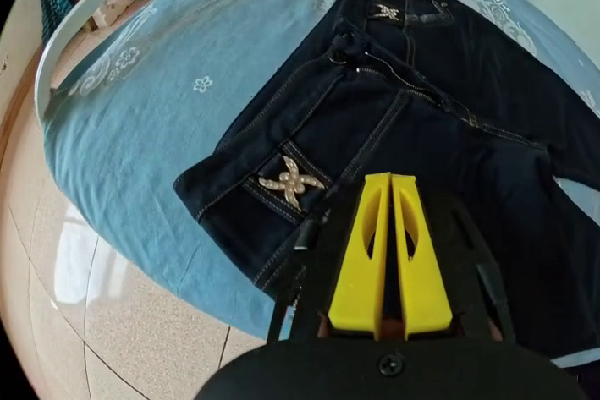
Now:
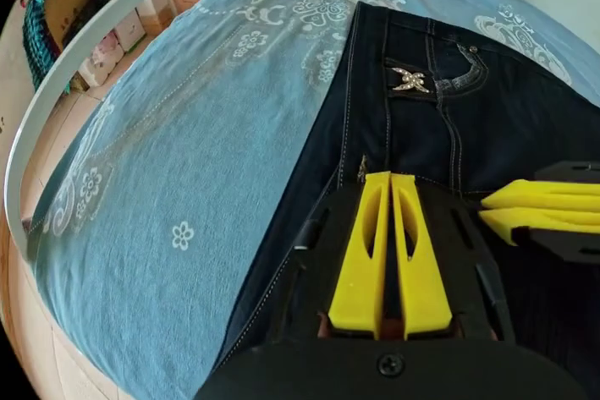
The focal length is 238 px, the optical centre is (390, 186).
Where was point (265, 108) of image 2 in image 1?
[279, 18]
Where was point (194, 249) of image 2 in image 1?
[210, 92]
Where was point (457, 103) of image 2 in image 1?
[420, 30]
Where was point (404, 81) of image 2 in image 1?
[382, 12]
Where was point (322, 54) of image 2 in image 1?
out of view
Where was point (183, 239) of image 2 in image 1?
[203, 86]
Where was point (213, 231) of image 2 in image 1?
[228, 81]
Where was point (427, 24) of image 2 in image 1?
out of view
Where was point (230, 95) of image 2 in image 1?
[255, 8]
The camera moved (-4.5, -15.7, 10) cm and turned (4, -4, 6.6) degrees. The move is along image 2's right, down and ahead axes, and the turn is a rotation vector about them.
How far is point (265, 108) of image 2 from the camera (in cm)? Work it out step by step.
Match in image 1: (279, 18)
Lens distortion: too large to triangulate
Depth by eye: about 28.3 cm
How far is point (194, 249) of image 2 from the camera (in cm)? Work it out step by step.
Match in image 1: (210, 92)
Lens distortion: too large to triangulate
Depth by eye: about 20.1 cm
